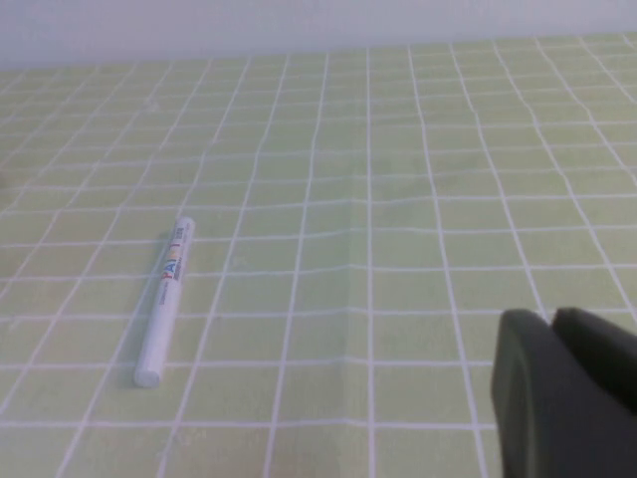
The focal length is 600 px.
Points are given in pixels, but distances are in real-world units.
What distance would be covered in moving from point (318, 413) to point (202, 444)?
5.7 cm

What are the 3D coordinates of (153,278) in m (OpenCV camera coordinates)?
(-0.103, 0.021, 0.395)

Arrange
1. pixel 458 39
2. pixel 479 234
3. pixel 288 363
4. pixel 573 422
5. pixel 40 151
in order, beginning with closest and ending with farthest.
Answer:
pixel 573 422, pixel 288 363, pixel 479 234, pixel 40 151, pixel 458 39

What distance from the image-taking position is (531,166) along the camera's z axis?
468 mm

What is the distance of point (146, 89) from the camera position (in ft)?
2.255

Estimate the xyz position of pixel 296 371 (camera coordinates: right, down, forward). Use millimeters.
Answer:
(-8, 67, 317)

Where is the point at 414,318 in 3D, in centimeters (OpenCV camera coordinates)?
(5.9, 4.1, 34.3)

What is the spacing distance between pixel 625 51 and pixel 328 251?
18.05 inches

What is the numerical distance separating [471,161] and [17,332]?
0.347 meters

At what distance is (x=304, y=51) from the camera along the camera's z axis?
73.6 centimetres

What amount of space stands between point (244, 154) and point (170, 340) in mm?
227

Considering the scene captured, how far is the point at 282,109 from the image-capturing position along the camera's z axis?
0.603m

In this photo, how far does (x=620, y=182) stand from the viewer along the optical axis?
439 mm

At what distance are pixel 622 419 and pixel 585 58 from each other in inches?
25.58

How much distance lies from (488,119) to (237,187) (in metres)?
0.235

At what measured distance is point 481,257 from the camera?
1.251 feet

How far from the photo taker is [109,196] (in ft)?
1.607

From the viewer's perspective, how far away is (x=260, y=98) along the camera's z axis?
2.070 ft

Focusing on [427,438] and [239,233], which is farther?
[239,233]

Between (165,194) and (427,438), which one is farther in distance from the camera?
(165,194)

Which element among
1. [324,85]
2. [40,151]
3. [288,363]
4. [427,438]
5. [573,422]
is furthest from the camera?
[324,85]

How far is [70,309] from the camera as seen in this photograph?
37.7 cm

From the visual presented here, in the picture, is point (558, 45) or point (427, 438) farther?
point (558, 45)
